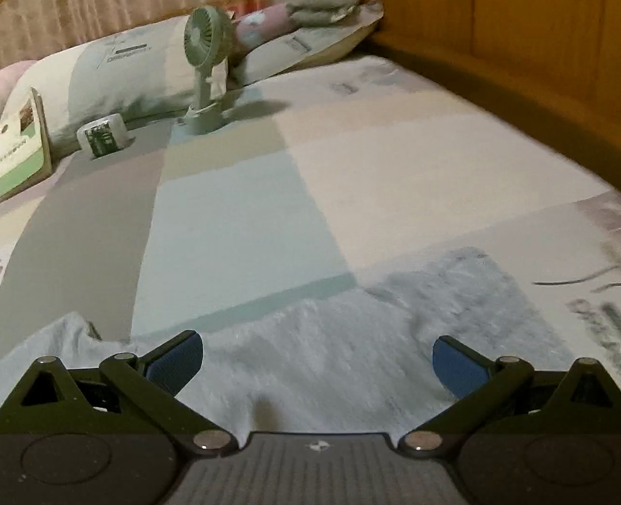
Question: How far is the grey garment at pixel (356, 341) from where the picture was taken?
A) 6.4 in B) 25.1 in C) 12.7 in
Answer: A

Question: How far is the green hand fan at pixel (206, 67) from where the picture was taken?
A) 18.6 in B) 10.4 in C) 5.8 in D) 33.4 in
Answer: A

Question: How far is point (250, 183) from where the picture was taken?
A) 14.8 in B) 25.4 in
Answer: A

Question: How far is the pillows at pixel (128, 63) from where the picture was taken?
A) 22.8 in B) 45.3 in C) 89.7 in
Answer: A

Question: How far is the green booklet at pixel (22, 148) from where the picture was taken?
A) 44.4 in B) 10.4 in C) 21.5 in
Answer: C

